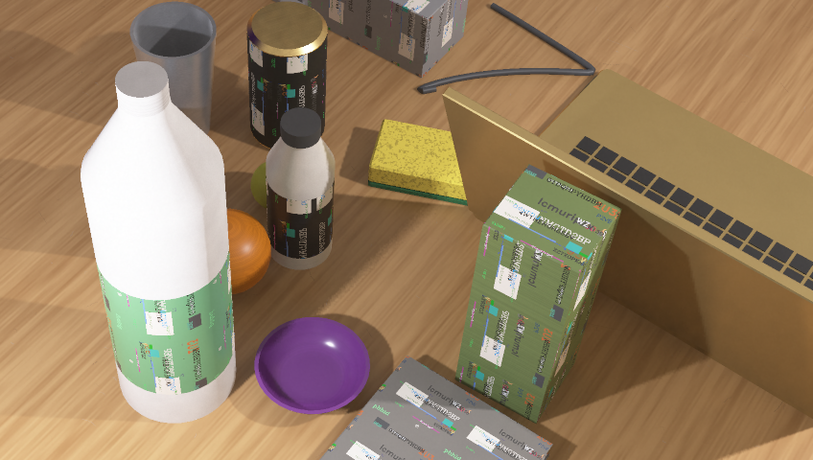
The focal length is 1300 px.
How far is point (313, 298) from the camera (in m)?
1.041
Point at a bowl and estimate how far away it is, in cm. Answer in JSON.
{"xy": [312, 365], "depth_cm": 99.6}
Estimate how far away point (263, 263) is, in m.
1.010
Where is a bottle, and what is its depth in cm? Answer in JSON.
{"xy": [162, 251], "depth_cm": 80.2}
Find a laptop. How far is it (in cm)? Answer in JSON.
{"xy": [661, 243], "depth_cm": 89.4}
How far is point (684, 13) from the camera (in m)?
1.291
